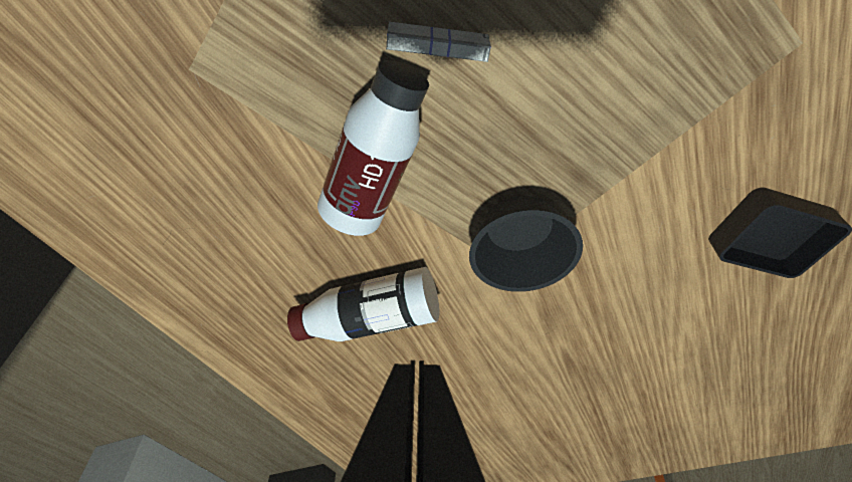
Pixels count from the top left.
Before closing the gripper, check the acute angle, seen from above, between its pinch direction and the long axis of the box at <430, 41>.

5 degrees.

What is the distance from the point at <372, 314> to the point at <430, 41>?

20.9 cm.

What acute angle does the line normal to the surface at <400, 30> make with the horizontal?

1 degree.

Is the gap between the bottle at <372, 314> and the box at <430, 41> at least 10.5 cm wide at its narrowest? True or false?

True.

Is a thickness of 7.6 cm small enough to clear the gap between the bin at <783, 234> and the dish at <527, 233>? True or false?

True.

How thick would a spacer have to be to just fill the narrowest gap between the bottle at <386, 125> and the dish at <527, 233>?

6.3 cm.

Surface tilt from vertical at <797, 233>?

90 degrees.

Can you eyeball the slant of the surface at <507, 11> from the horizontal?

0 degrees.

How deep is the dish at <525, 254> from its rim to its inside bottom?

2.9 cm.

